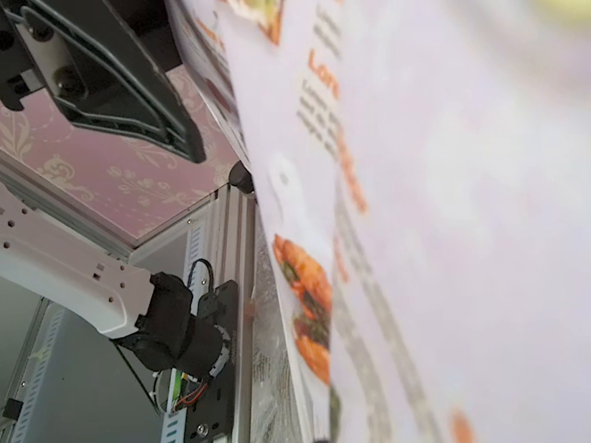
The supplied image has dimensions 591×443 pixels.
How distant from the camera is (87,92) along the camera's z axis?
175mm

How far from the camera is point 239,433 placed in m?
0.577

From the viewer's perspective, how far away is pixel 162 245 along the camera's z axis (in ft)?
2.986

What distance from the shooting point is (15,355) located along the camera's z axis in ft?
3.468

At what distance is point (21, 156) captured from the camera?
0.827 meters

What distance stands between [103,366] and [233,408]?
32.7 cm

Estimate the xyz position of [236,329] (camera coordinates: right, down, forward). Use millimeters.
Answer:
(-75, 134, 665)

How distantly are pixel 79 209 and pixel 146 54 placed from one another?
0.851 meters

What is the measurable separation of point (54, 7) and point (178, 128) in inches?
1.86

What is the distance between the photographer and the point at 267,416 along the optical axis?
0.564m

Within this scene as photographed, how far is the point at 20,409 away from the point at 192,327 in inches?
19.90

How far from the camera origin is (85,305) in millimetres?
520

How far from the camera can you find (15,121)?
2.554ft

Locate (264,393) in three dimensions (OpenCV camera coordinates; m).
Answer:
(-0.033, 0.186, 0.584)

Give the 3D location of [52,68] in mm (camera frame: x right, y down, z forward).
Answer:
(-83, -50, 171)

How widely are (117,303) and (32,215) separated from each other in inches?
4.67

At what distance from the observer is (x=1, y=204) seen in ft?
1.508
